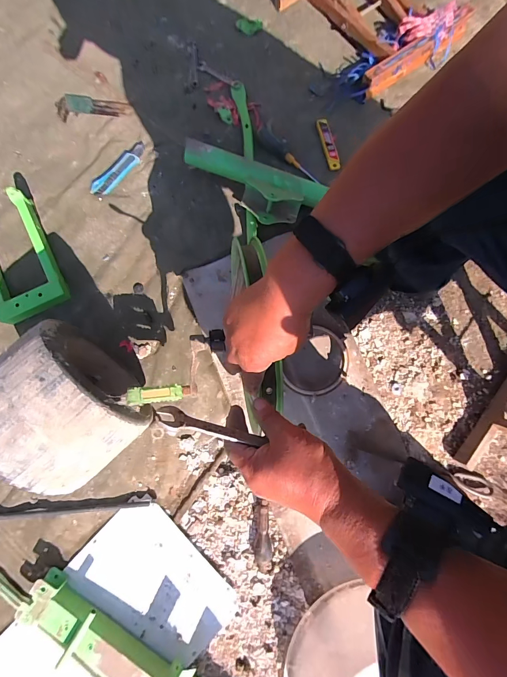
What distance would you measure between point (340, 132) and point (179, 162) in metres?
0.383

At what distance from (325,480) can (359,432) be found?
42.9 centimetres

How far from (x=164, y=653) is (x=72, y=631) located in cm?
16.7

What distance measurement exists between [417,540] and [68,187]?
919 mm

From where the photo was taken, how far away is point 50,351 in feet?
1.510

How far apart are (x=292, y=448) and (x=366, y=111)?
0.835 meters

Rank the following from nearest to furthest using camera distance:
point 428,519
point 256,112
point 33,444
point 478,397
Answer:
1. point 428,519
2. point 33,444
3. point 478,397
4. point 256,112

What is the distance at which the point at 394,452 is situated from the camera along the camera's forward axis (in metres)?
0.665

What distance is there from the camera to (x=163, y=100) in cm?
78.6

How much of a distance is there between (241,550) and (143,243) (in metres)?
0.681

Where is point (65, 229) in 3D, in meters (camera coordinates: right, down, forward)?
(-0.429, -0.248, 0.747)

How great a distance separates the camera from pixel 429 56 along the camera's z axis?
0.768 m

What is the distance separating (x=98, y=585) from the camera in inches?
24.38

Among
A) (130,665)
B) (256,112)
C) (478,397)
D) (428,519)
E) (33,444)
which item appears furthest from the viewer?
(256,112)

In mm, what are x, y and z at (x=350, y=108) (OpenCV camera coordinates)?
(227, -537, 762)

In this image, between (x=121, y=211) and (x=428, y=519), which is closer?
(x=428, y=519)

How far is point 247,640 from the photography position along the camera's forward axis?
616mm

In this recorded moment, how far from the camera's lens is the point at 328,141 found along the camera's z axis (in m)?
0.765

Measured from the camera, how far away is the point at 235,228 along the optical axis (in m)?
0.771

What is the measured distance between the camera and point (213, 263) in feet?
2.365

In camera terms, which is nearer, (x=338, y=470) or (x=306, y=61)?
(x=338, y=470)

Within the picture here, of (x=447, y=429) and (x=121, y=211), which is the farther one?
(x=121, y=211)

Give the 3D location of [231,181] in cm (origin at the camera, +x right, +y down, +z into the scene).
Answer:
(-5.0, -35.5, 74.1)
